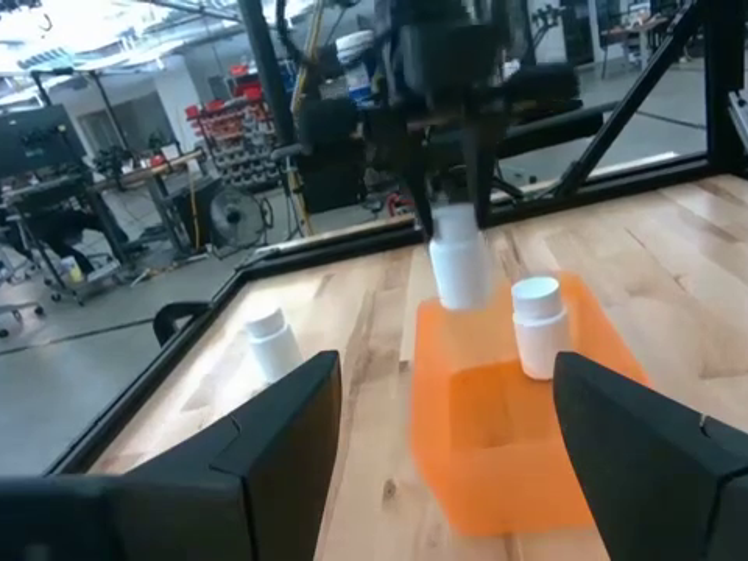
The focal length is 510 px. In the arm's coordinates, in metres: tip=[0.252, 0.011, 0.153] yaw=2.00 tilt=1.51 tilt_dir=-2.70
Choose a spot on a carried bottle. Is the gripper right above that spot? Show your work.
Carried bottle: at (457, 261)
Where the gripper would land: below the picture
Offset right in the picture ~ 0.010 m
Offset up in the picture ~ 0.242 m
Picture right, in the arm's axes = (cos(yaw), sin(yaw)) = (cos(2.00), sin(2.00)) = (-0.416, 0.909)
Picture up, in the arm's axes = (-sin(yaw), cos(yaw)) = (-0.909, -0.416)
Move = offset right * picture right + offset up * picture up = 0.010 * (-0.416, 0.909) + 0.242 * (-0.909, -0.416) = (-0.224, -0.092) m
Target = tip + move = (0.252, 0.011) + (-0.224, -0.092) = (0.028, -0.081) m
Distance to move = sqrt((-0.224)**2 + (-0.092)**2) = 0.242 m
Lined up (within 0.02 m)? 0.242 >= 0.02, so no
